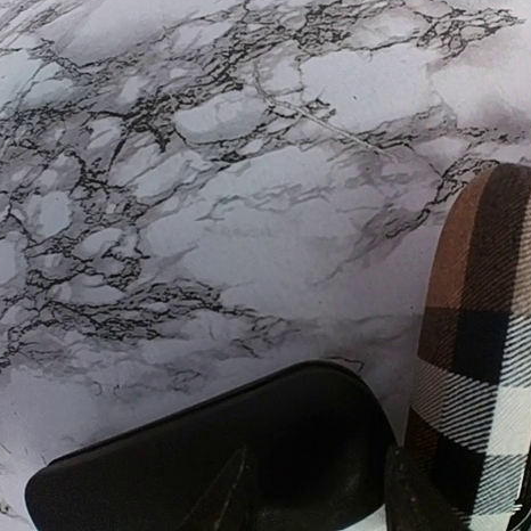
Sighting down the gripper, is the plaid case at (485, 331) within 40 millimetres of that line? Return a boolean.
False

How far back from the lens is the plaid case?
About 82 millimetres.

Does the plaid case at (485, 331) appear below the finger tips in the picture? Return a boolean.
False.

